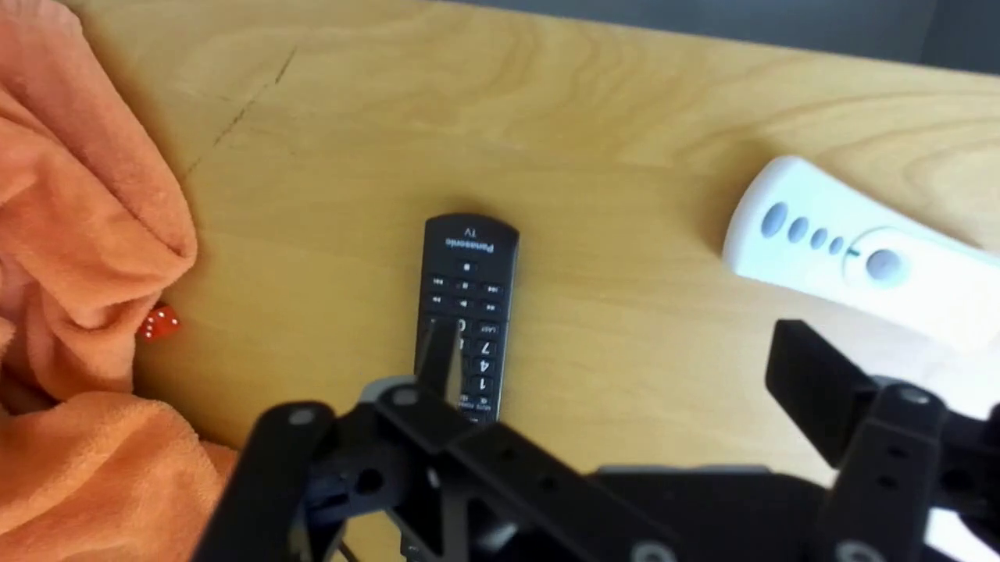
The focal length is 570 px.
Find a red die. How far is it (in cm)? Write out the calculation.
Location: (158, 322)
Opposite edges: (145, 340), (173, 309)
Size in the image = √((173 − 145)² + (340 − 309)²) = 42 px
Physical size ≈ 2.4 cm
Distance = focal length × physical size / size in the image = 570 × 2.4 / 42 = 32.6 cm
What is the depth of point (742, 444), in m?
0.325
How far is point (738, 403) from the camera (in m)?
0.320
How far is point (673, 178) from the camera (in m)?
0.298
